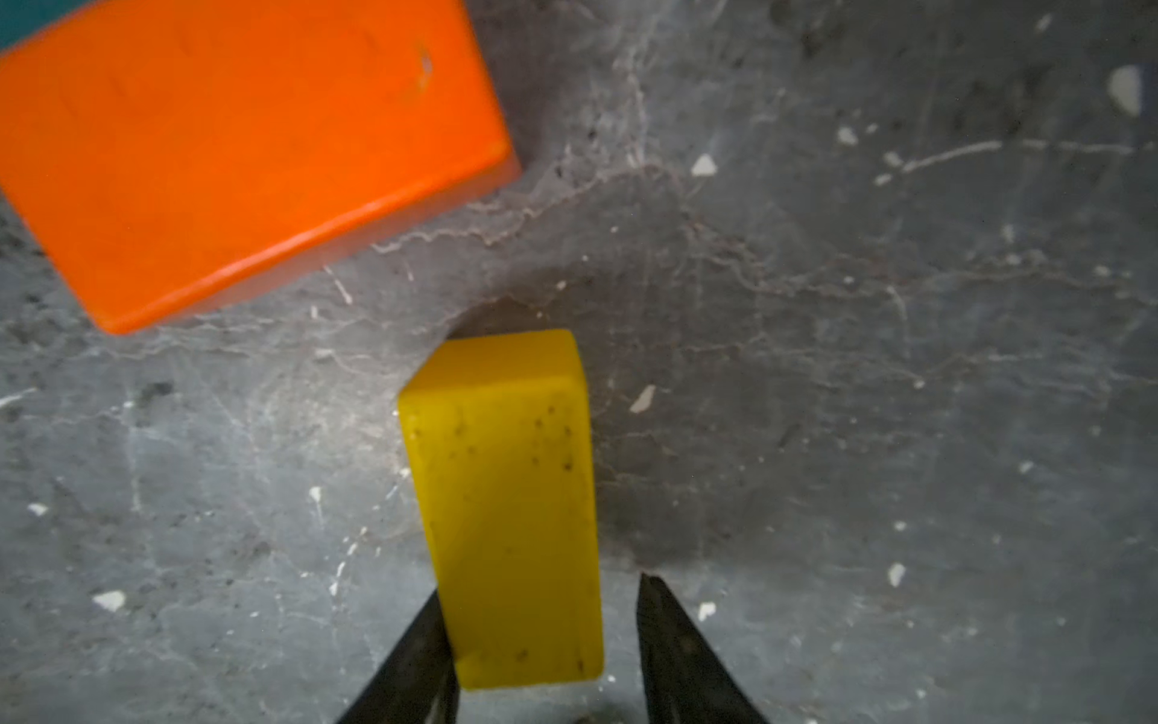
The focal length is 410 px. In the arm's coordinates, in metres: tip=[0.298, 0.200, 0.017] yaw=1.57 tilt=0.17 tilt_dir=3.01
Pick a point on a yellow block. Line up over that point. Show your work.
Yellow block: at (525, 581)
Spot straight below the gripper: (563, 594)
Gap right in the image ≈ -0.007 m
Gap up in the image ≈ 0.022 m
Image right, in the arm's axes = (cos(yaw), sin(yaw)) = (cos(1.57), sin(1.57)) = (0.001, 1.000)
Image up, in the arm's axes = (-sin(yaw), cos(yaw)) = (-1.000, 0.001)
Move = gap right * image right + gap up * image up = -0.007 * (0.001, 1.000) + 0.022 * (-1.000, 0.001) = (-0.022, -0.007) m
New position = tip + move = (0.298, 0.200) + (-0.022, -0.007) = (0.276, 0.193) m
Length of the move = sqrt((-0.022)^2 + (-0.007)^2) = 0.023 m
Lined up to begin with (within 0.02 m)? 0.023 >= 0.02, so no
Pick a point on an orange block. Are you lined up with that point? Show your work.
Orange block: at (215, 131)
Spot straight below the gripper: (563, 594)
Gap right in the image ≈ -0.041 m
Gap up in the image ≈ 0.086 m
Image right, in the arm's axes = (cos(yaw), sin(yaw)) = (cos(1.57), sin(1.57)) = (0.001, 1.000)
Image up, in the arm's axes = (-sin(yaw), cos(yaw)) = (-1.000, 0.001)
Move = gap right * image right + gap up * image up = -0.041 * (0.001, 1.000) + 0.086 * (-1.000, 0.001) = (-0.086, -0.041) m
New position = tip + move = (0.298, 0.200) + (-0.086, -0.041) = (0.212, 0.159) m
Length of the move = sqrt((-0.086)^2 + (-0.041)^2) = 0.095 m
Lined up (within 0.02 m)? 0.095 >= 0.02, so no
